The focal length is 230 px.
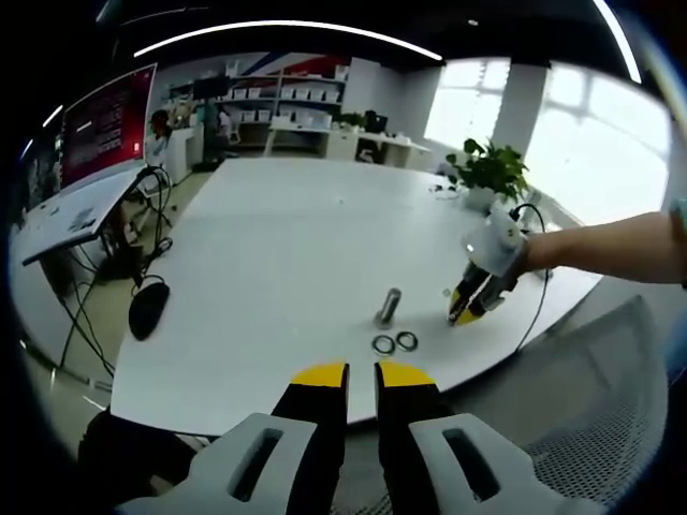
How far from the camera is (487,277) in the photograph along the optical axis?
315mm

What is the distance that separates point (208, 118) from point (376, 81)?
3974 millimetres

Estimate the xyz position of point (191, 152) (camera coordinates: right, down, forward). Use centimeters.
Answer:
(-284.4, -187.5, 279.8)

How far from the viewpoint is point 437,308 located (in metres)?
0.399

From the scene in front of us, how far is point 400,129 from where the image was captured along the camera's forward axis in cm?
478.5

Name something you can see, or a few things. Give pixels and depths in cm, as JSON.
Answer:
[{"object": "stud", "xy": [389, 306], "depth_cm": 32.6}]

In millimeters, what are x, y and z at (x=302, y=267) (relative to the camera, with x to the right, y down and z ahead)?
(-104, 10, 421)

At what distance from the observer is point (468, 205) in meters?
0.997

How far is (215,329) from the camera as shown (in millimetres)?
275

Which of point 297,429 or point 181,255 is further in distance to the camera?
point 181,255

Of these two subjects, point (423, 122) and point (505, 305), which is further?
point (423, 122)

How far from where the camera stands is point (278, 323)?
313mm

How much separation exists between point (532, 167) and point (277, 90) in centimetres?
528.3

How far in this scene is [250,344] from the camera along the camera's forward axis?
27.4cm

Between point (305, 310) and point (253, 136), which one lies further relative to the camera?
point (253, 136)

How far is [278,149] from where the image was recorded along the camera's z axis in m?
4.385

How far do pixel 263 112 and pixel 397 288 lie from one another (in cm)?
561.4

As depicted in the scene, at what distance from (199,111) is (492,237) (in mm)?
4445
